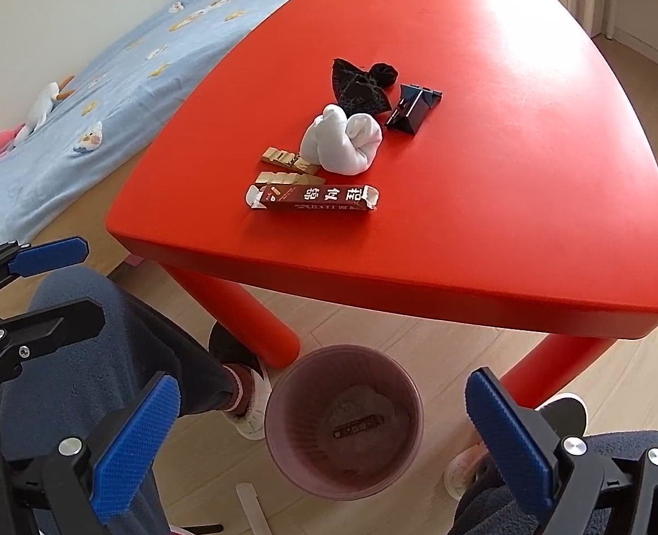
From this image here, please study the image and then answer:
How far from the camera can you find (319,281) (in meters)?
0.22

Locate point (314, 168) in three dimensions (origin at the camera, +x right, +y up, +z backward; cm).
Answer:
(-1.0, 7.4, -25.3)

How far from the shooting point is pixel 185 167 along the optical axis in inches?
12.18

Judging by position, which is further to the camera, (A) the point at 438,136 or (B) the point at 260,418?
(B) the point at 260,418

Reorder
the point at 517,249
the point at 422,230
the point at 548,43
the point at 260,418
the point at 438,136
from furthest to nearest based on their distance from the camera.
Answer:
the point at 260,418
the point at 548,43
the point at 438,136
the point at 422,230
the point at 517,249

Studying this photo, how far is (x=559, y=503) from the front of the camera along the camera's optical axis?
0.150ft

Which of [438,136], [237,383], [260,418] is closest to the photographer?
[438,136]

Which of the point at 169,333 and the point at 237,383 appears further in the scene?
the point at 237,383

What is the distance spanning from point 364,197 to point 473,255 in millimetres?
75

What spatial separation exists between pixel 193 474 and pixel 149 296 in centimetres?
50.4

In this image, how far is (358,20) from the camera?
404 mm

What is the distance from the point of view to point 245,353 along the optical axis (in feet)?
2.11

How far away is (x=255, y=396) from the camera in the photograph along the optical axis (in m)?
0.59

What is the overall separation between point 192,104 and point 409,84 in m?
0.27

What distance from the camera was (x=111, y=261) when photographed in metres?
0.75

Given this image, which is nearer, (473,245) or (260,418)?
(473,245)

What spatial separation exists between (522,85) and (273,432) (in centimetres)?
50.4

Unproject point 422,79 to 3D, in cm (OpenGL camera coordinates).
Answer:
(9.1, 18.0, -28.8)

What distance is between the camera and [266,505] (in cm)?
54.6

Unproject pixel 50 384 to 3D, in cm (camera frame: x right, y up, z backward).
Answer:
(-21.1, -8.8, -18.7)

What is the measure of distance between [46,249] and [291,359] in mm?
556

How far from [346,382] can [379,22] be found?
57.0 cm

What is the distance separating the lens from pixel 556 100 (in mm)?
235
